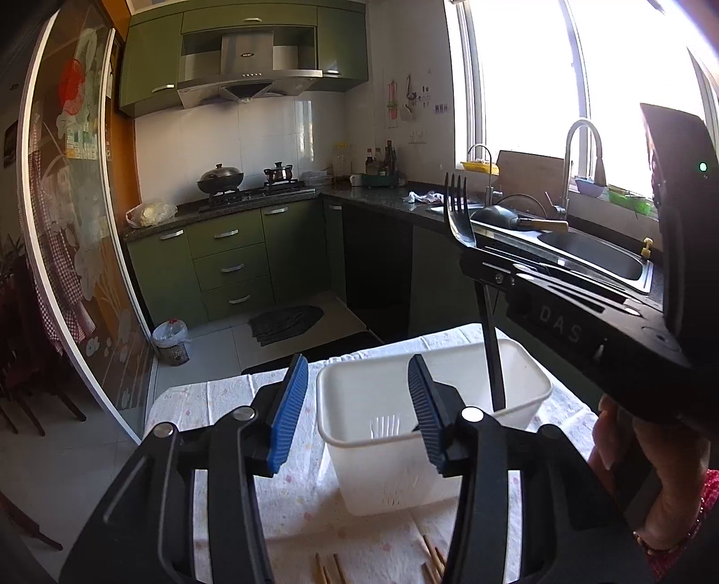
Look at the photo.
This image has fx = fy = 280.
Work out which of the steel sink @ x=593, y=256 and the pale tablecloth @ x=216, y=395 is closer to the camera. the pale tablecloth
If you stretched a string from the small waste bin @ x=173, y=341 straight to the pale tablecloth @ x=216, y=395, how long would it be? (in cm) around 133.0 centimetres
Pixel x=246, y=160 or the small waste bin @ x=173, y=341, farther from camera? pixel x=246, y=160
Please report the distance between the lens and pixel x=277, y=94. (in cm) around 166.0 centimetres
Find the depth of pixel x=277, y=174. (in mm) around 1722 millimetres
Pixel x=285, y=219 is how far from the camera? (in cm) around 162.8 centimetres
